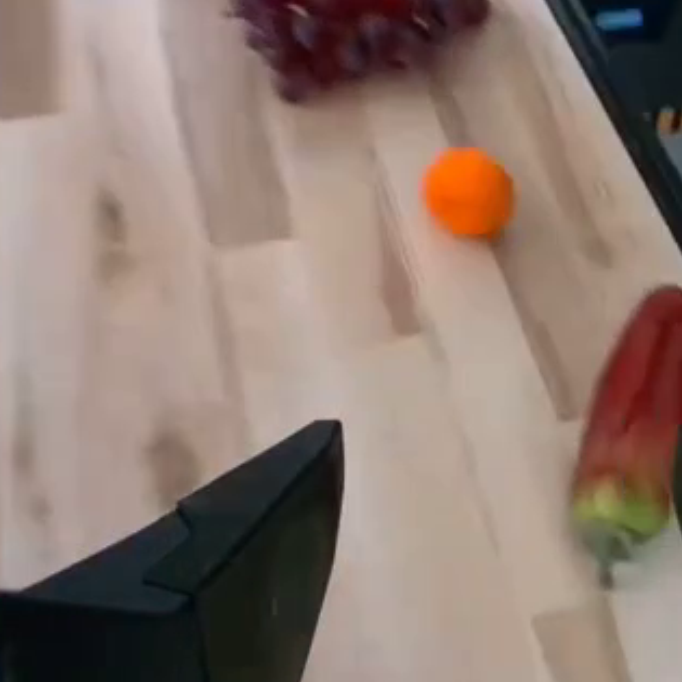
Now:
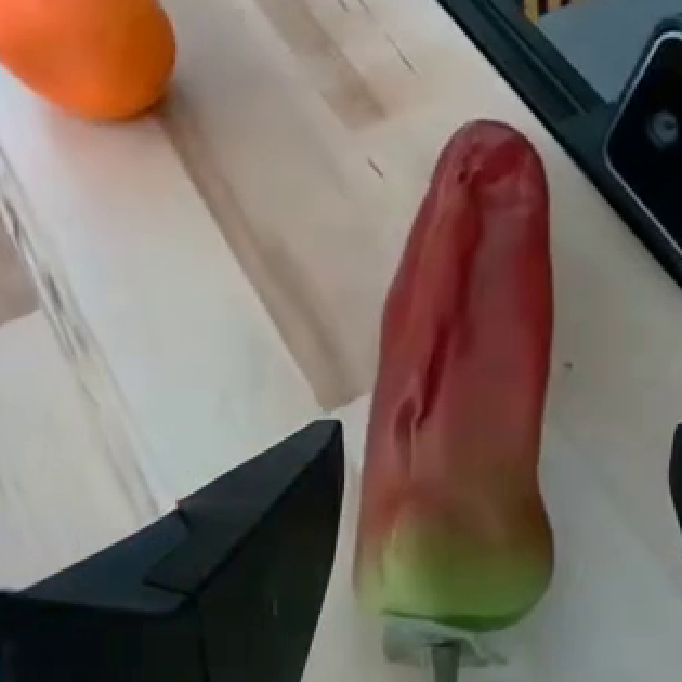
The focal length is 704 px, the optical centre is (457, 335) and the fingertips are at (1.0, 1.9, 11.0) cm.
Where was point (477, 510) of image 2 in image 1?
[642, 483]
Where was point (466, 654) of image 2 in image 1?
[621, 552]
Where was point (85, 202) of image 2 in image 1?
[448, 279]
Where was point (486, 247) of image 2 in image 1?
[665, 359]
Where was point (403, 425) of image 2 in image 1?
[611, 436]
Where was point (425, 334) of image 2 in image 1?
[628, 396]
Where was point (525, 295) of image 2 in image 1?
[680, 386]
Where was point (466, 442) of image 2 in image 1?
[641, 451]
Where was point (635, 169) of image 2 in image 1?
out of view
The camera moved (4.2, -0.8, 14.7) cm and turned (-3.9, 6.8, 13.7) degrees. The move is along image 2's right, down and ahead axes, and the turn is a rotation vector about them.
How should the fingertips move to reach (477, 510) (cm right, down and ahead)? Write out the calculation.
In image 1: (642, 483)
Lens distortion: small
Corrected for the turn = (642, 483) rotated by (3.9, -6.8, -13.7) degrees = (577, 394)
Parallax in y = 394 - 510 = -116 px
Pixels from centre = 394 - 335 = 59 px
Depth = (focal length · move down - pixels from centre · move ahead) / parallax = (704 · (-0.8) - 59 · 14.7) / (-116) = (-563.2 - 867.3) / (-116) = -1430.5 / (-116) = 12.3 cm
Right of the camera = (x - centre x) · depth / focal length = (477 - 457) · 12.3 / 704 = 0.3 cm
Down from the camera = (y - centre y) · depth / focal length = (510 - 335) · 12.3 / 704 = 3.1 cm
Offset = (right, down, depth) - fingertips = (0.3, 3.1, 12.3) - (1.0, 1.9, 11.0) = (-0.7, 1.2, 1.3) cm
Between the fingers? maybe
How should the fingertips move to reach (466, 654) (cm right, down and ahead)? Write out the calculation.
In image 1: (621, 552)
Lens distortion: small
Corrected for the turn = (621, 552) rotated by (3.9, -6.8, -13.7) degrees = (573, 463)
Parallax in y = 463 - 654 = -191 px
Pixels from centre = 463 - 335 = 128 px
Depth = (focal length · move down - pixels from centre · move ahead) / parallax = (704 · (-0.8) - 128 · 14.7) / (-191) = (-563.2 - 1881.6) / (-191) = -2444.8 / (-191) = 12.8 cm
Right of the camera = (x - centre x) · depth / focal length = (466 - 457) · 12.8 / 704 = 0.2 cm
Down from the camera = (y - centre y) · depth / focal length = (654 - 335) · 12.8 / 704 = 5.8 cm
Offset = (right, down, depth) - fingertips = (0.2, 5.8, 12.8) - (1.0, 1.9, 11.0) = (-0.8, 3.9, 1.8) cm
Between the fingers? no
